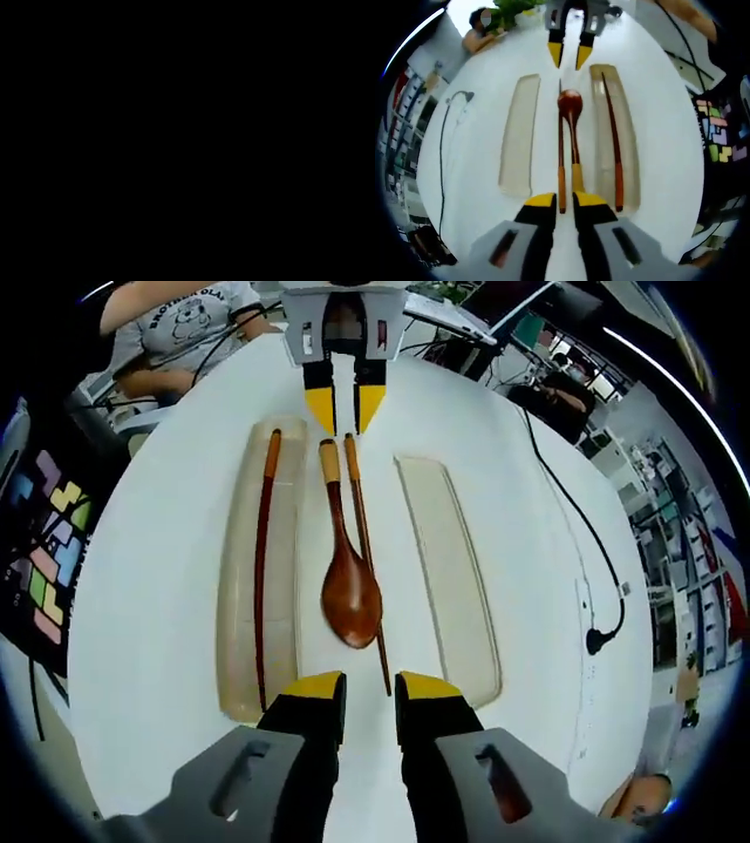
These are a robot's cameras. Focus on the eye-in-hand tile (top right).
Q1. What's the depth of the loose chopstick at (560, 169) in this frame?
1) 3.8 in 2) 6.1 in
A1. 2

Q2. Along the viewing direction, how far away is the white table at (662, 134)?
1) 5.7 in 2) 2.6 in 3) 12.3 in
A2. 1

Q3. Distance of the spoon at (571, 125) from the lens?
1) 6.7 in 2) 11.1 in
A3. 1

